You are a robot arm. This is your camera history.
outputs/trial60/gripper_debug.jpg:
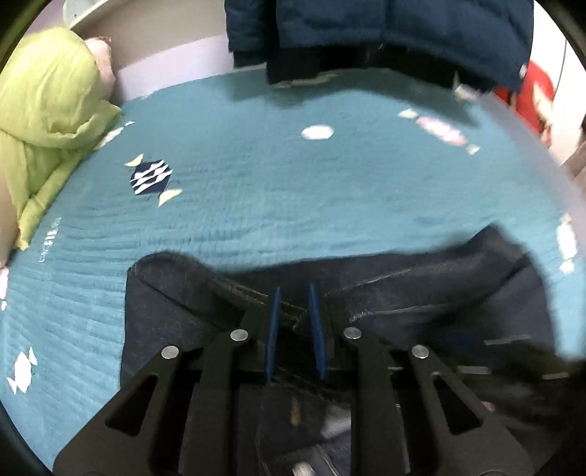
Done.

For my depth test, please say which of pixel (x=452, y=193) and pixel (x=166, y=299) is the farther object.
Pixel (x=452, y=193)

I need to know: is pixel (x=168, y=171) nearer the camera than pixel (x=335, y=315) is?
No

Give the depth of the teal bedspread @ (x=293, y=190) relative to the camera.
~24.2 centimeters

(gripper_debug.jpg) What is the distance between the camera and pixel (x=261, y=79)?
~46.1 centimeters

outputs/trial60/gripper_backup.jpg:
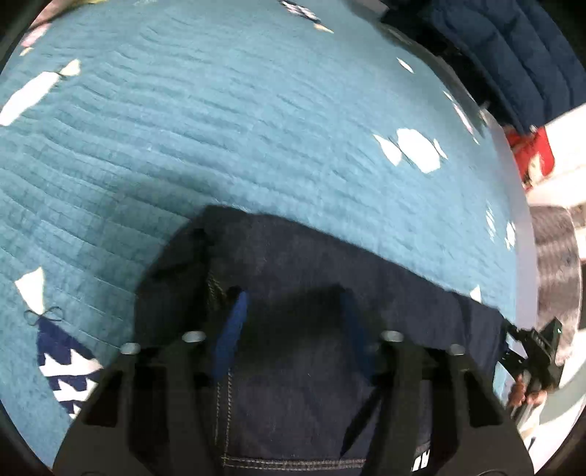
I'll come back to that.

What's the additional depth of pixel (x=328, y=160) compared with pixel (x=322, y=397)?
~5.9 centimeters

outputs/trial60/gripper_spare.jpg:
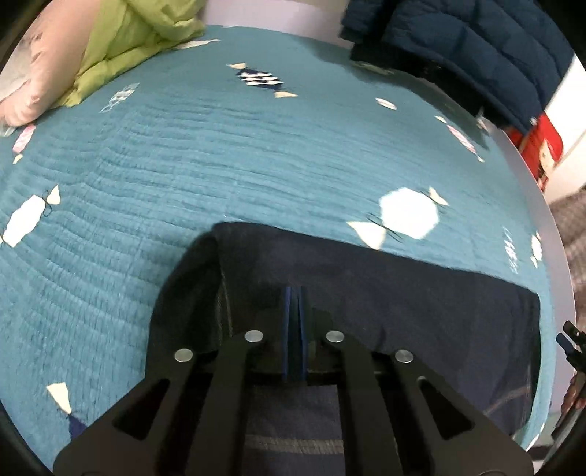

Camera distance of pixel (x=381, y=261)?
~18.4 centimeters

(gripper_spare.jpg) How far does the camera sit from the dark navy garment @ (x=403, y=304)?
~16.9 centimeters

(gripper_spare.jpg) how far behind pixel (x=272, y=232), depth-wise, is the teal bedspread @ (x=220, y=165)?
~4.5 centimeters

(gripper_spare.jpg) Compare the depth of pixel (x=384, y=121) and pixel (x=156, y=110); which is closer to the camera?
Pixel (x=156, y=110)

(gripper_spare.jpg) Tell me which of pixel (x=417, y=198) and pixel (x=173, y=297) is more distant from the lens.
Pixel (x=417, y=198)

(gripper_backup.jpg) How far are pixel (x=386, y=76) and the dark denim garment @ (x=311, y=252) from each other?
~34.4 centimeters

